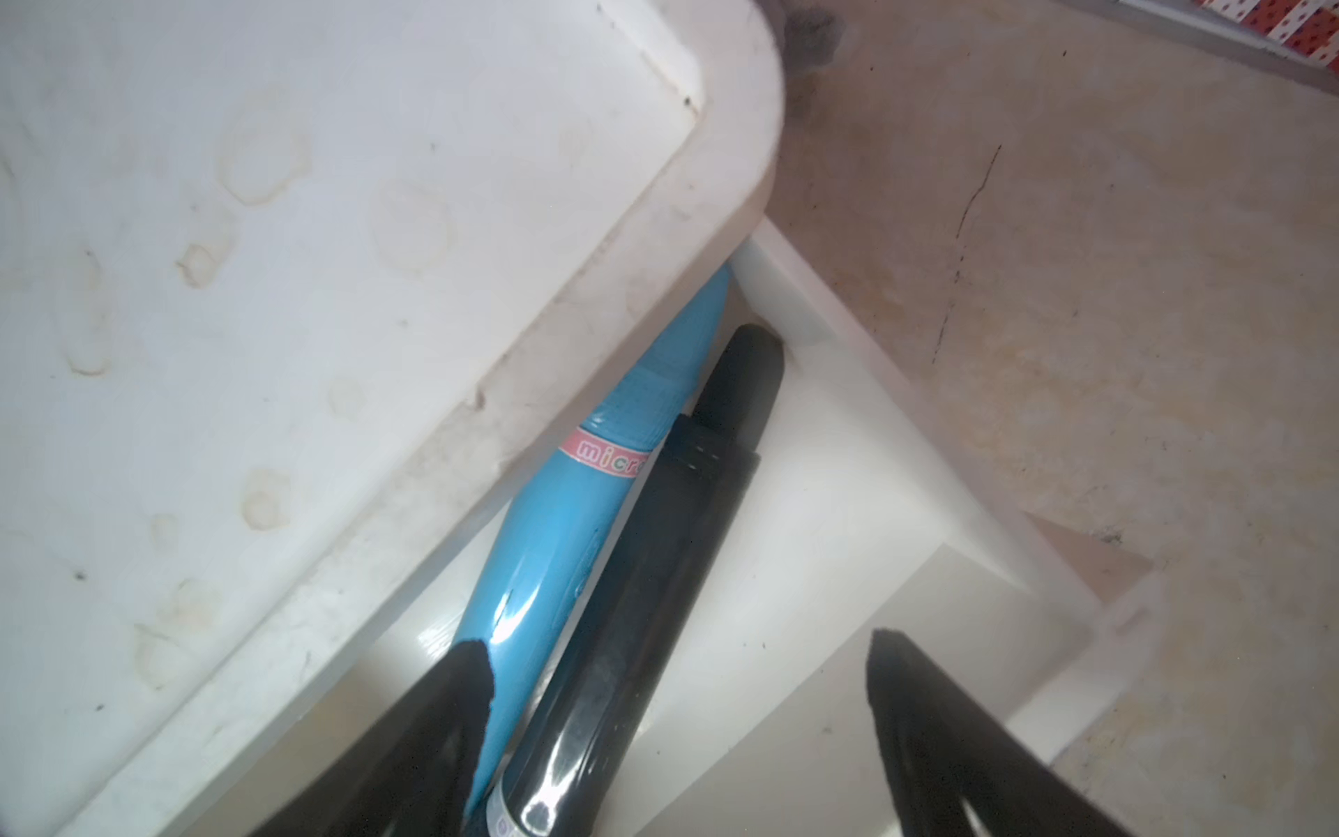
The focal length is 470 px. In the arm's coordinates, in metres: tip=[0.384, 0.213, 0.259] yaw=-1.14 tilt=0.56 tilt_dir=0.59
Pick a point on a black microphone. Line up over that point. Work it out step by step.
Black microphone: at (653, 580)
Going straight down, the gripper lands at: (693, 596)
Error right in the picture: about -0.013 m
Error up in the picture: about 0.006 m
Picture right, in the arm's axes = (cos(yaw), sin(yaw)) = (cos(-1.14), sin(-1.14)) = (0.418, -0.909)
Picture up, in the arm's axes = (-sin(yaw), cos(yaw)) = (0.909, 0.418)
Move = error right * picture right + error up * picture up = -0.013 * (0.418, -0.909) + 0.006 * (0.909, 0.418) = (0.000, 0.014) m
New position = tip + move = (0.384, 0.213) + (0.000, 0.014) = (0.384, 0.227) m
Length of the move = sqrt(0.000^2 + 0.014^2) = 0.014 m
Lined up already (within 0.02 m)? 0.014 < 0.02, so yes
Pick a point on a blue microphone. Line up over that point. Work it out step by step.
Blue microphone: at (566, 521)
Going straight down, the gripper lands at: (693, 596)
Error right in the picture: about -0.038 m
Error up in the picture: about 0.024 m
Picture right, in the arm's axes = (cos(yaw), sin(yaw)) = (cos(-1.14), sin(-1.14)) = (0.418, -0.909)
Picture up, in the arm's axes = (-sin(yaw), cos(yaw)) = (0.909, 0.418)
Move = error right * picture right + error up * picture up = -0.038 * (0.418, -0.909) + 0.024 * (0.909, 0.418) = (0.006, 0.045) m
New position = tip + move = (0.384, 0.213) + (0.006, 0.045) = (0.390, 0.258) m
Length of the move = sqrt(0.006^2 + 0.045^2) = 0.045 m
Lined up already (within 0.02 m)? 0.045 >= 0.02, so no
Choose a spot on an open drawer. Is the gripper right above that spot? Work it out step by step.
Open drawer: at (835, 507)
Going straight down, the gripper lands at: (693, 596)
Error right in the picture: about 0.050 m
Error up in the picture: about 0.025 m
Picture right, in the arm's axes = (cos(yaw), sin(yaw)) = (cos(-1.14), sin(-1.14)) = (0.418, -0.909)
Picture up, in the arm's axes = (-sin(yaw), cos(yaw)) = (0.909, 0.418)
Move = error right * picture right + error up * picture up = 0.050 * (0.418, -0.909) + 0.025 * (0.909, 0.418) = (0.044, -0.035) m
New position = tip + move = (0.384, 0.213) + (0.044, -0.035) = (0.428, 0.178) m
Length of the move = sqrt(0.044^2 + (-0.035)^2) = 0.056 m
Lined up (within 0.02 m)? 0.056 >= 0.02, so no
